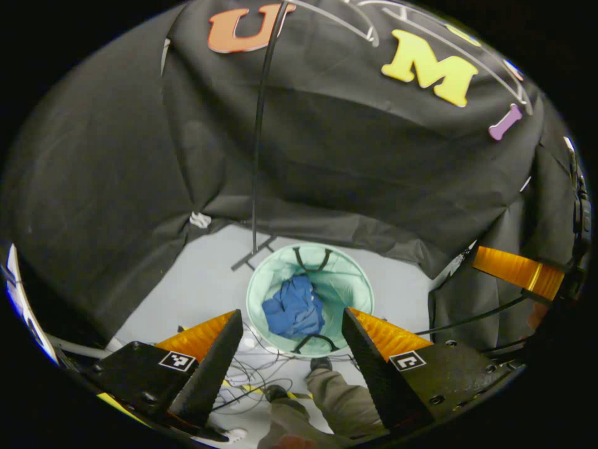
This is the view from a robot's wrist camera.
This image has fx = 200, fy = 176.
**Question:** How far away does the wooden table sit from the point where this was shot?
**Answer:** not in frame

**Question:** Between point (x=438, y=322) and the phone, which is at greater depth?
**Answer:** not in the image

**Question:** Compare the depth of point (x=384, y=226) and the round mint-green laundry hamper. Which is farther?
**Answer:** point (x=384, y=226)

**Question:** Where in the image do you see a thin black rack pole, and how far from the camera (in millimeters)?
**Answer:** (x=257, y=143), 513 millimetres

**Question:** Where in the image can you see the blue clothes?
**Answer:** (x=294, y=310)

